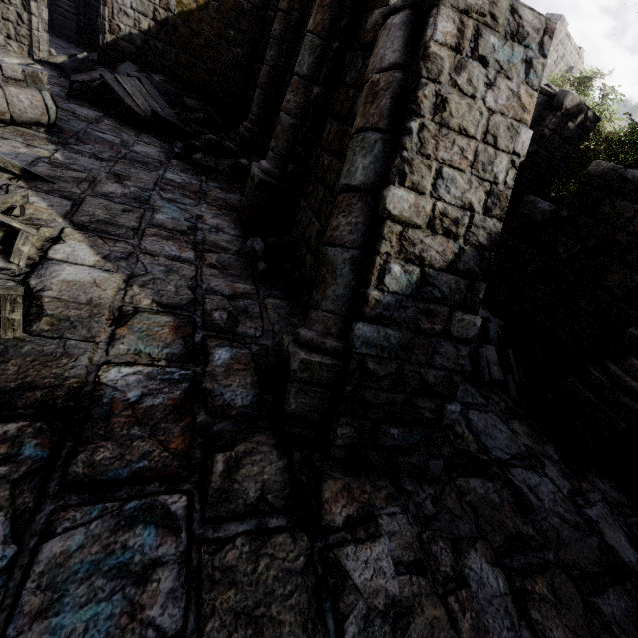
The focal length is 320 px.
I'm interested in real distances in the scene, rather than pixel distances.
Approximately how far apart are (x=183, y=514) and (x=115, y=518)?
0.45m

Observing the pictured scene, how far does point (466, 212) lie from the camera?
3.21 m

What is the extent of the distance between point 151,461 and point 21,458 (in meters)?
0.83

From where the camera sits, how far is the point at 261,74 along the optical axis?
30.6 ft

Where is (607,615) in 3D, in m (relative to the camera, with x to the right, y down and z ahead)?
(2.85, 2.93, 3.15)

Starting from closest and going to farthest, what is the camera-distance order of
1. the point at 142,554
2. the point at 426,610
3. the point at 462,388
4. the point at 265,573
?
the point at 142,554 → the point at 265,573 → the point at 426,610 → the point at 462,388

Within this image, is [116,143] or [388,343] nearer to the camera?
[388,343]

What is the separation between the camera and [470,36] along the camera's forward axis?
2979mm

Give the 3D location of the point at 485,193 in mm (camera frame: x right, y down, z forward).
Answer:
(1691, -1267, 3230)

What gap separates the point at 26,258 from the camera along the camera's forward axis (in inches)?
146

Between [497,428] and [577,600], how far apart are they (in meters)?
2.10

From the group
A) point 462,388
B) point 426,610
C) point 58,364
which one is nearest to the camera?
point 426,610

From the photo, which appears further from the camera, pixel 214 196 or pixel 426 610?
pixel 214 196

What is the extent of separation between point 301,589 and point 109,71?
16436 millimetres

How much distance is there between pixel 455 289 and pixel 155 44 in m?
15.3

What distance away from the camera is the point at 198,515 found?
241cm

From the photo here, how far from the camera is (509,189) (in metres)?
3.29

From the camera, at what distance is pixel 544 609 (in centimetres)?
293

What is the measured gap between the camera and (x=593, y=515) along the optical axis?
425 centimetres

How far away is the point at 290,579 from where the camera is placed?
2.33 m

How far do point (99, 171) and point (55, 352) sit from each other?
514 centimetres

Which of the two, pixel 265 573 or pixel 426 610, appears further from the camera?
pixel 426 610

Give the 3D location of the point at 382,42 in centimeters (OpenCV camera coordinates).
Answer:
(66, -287, 331)
